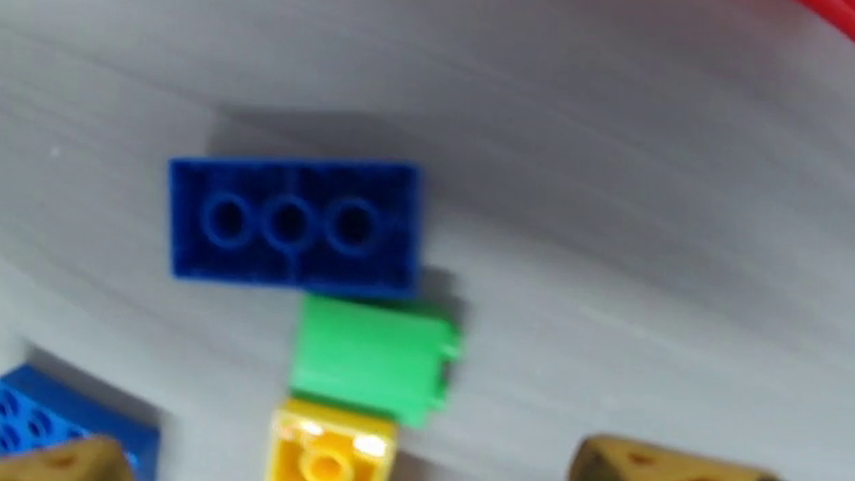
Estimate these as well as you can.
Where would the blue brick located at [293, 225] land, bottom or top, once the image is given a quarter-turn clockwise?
Top.

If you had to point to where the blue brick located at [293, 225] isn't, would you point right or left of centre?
Right.

